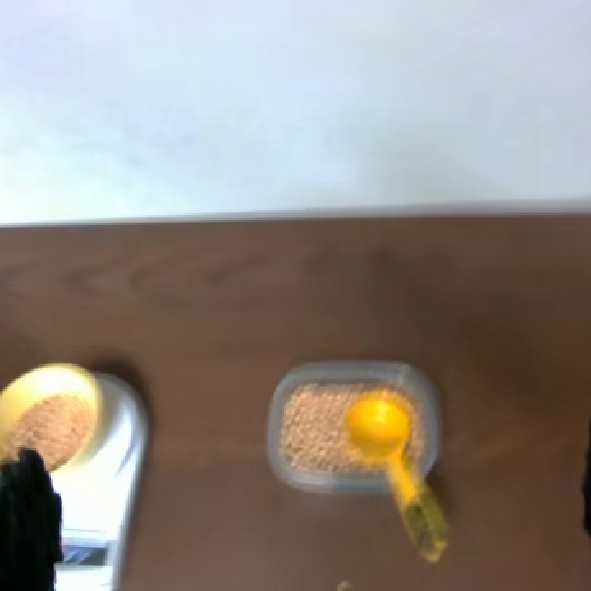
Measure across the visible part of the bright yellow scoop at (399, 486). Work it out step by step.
Actual span: about 15.9 cm
Endpoints: (369, 396), (422, 554)
Span in pixels = sqrt((422 - 369)^2 + (554 - 396)^2) = 167 px
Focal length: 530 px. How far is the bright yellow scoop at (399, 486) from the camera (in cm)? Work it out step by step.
Distance = focal length * actual span / span in pixels = 530 * 15.9 / 167 = 50.5 cm
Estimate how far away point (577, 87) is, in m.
0.595
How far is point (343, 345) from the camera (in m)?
0.644
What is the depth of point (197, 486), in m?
0.564
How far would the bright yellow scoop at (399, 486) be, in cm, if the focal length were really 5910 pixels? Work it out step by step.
Distance = focal length * actual span / span in pixels = 5910 * 15.9 / 167 = 562.7 cm
